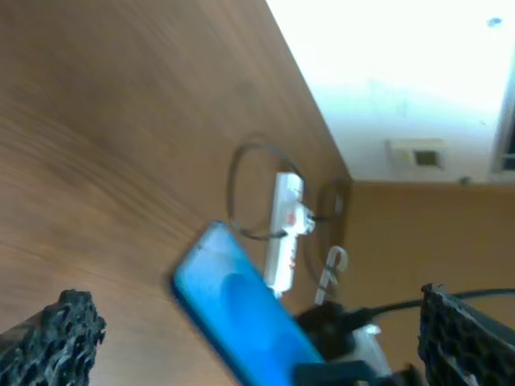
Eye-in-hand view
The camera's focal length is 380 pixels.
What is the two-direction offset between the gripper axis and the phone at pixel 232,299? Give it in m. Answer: 0.015 left, 0.077 down
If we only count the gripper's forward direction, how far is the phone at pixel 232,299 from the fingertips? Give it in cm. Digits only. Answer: 8.3
